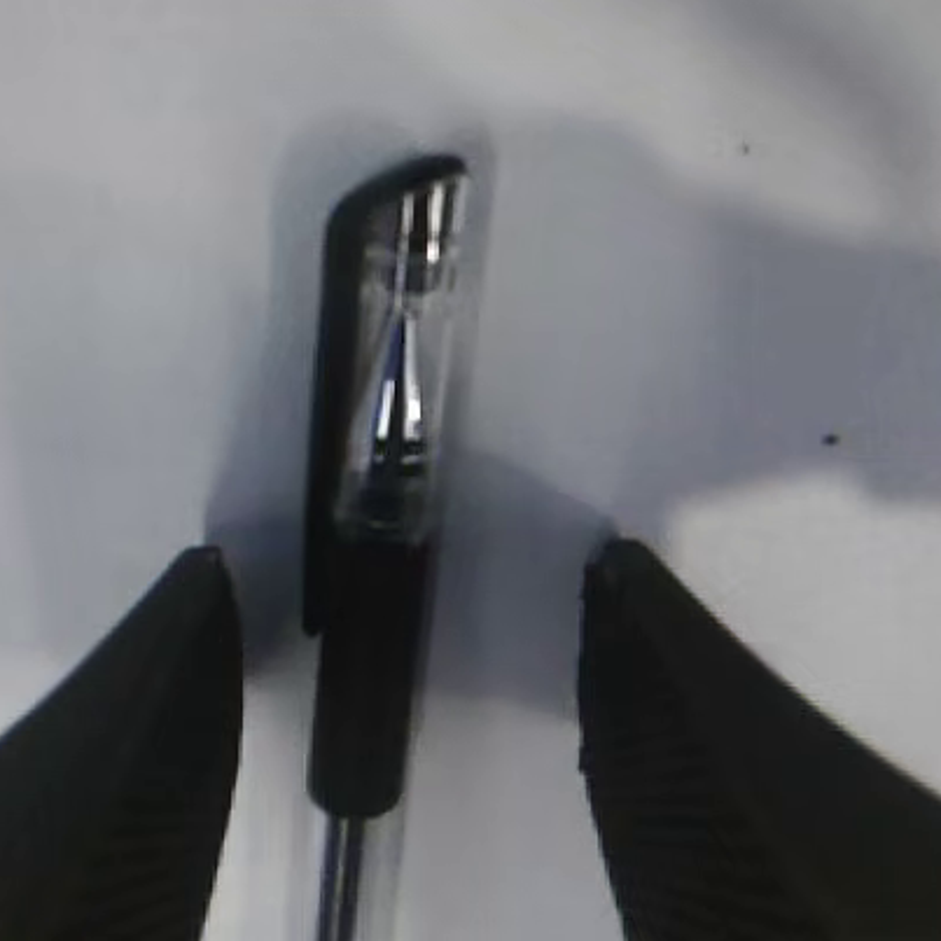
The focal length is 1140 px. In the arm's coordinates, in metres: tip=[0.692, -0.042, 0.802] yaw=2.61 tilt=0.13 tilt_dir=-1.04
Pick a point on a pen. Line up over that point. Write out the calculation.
Pen: at (391, 428)
Spot straight below the gripper: (400, 575)
Error right in the image: about 0.000 m
Error up in the image: about 0.018 m
Image right, in the arm's axes = (cos(yaw), sin(yaw)) = (cos(2.61), sin(2.61)) = (-0.862, 0.507)
Image up, in the arm's axes = (-sin(yaw), cos(yaw)) = (-0.507, -0.862)
Move = error right * image right + error up * image up = 0.000 * (-0.862, 0.507) + 0.018 * (-0.507, -0.862) = (-0.009, -0.016) m
New position = tip + move = (0.692, -0.042) + (-0.009, -0.016) = (0.683, -0.058) m
Distance to move = sqrt((-0.009)^2 + (-0.016)^2) = 0.018 m
Lined up before the move (within 0.02 m)? 0.018 < 0.02, so yes
